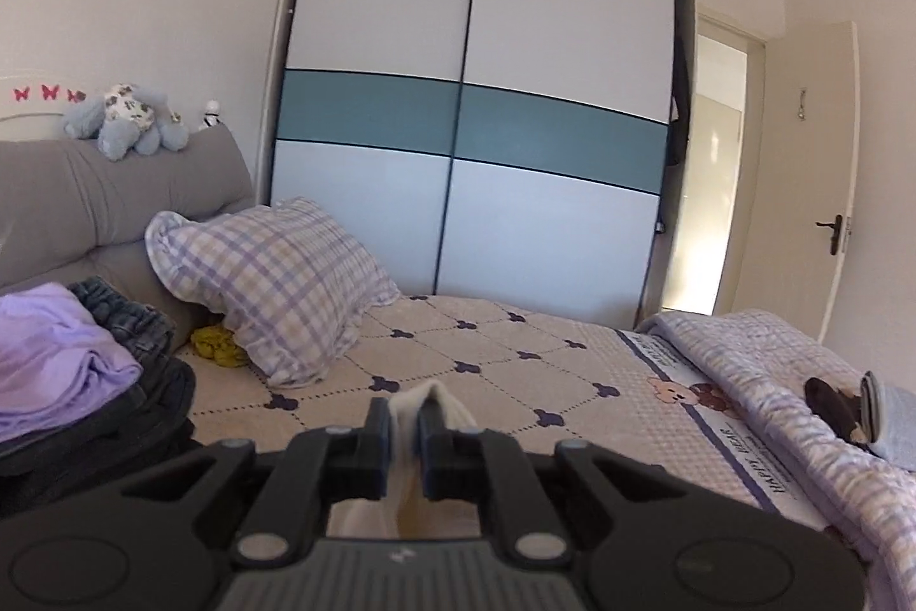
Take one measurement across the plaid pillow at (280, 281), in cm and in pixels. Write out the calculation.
Actual span: about 39.5 cm
Edge pixels: (214, 219), (349, 347)
Span in the image = sqrt((349 - 214)^2 + (347 - 219)^2) = 186 px
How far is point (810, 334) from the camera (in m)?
1.620
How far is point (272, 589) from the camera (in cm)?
5.2
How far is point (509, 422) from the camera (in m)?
0.809
